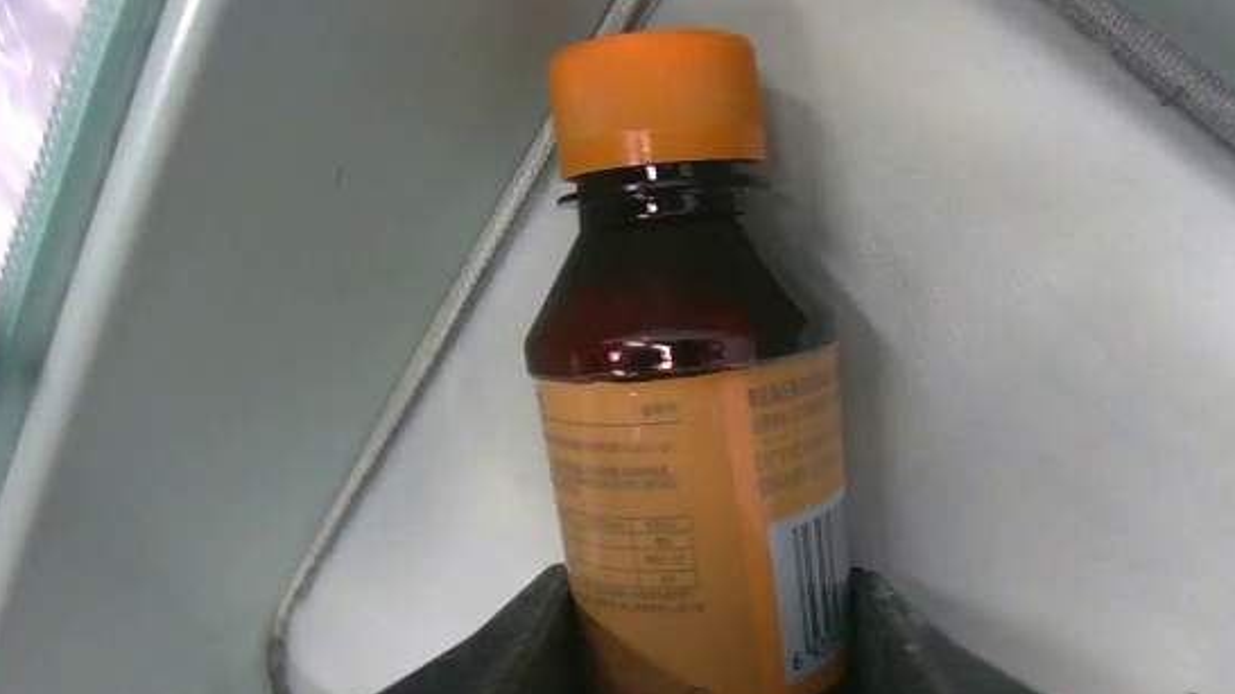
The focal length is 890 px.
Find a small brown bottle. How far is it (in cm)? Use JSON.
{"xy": [684, 376], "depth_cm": 11.0}
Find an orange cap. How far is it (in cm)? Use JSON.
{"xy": [645, 96], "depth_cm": 10.8}
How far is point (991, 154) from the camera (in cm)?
12.9
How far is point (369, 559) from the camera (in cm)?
18.6
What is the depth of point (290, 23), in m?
0.09
